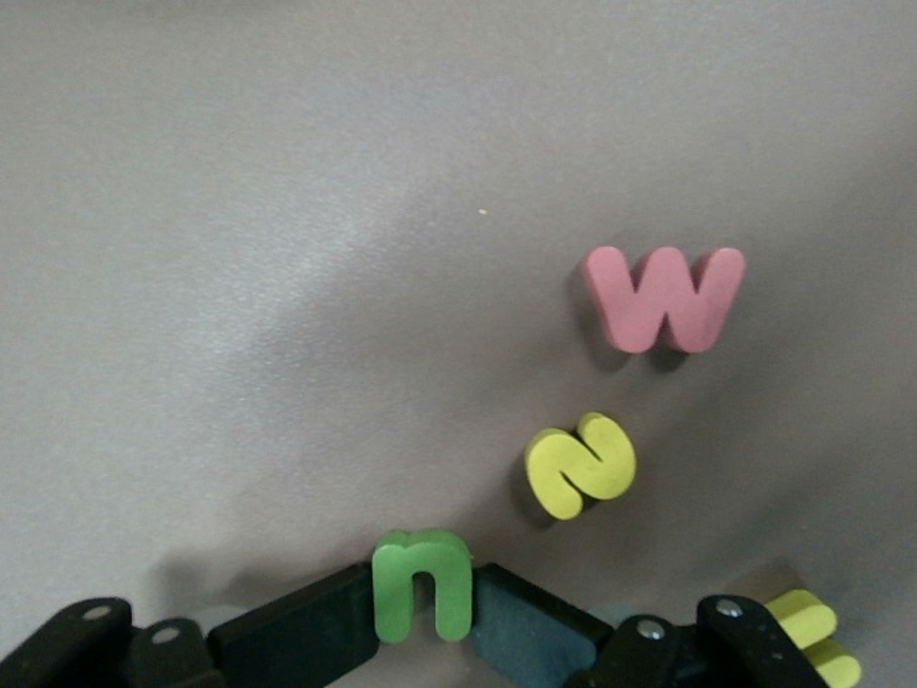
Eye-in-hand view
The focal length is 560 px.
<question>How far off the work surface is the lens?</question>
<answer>About 13.1 centimeters.</answer>
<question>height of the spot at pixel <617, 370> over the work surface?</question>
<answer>About 0.0 centimeters.</answer>
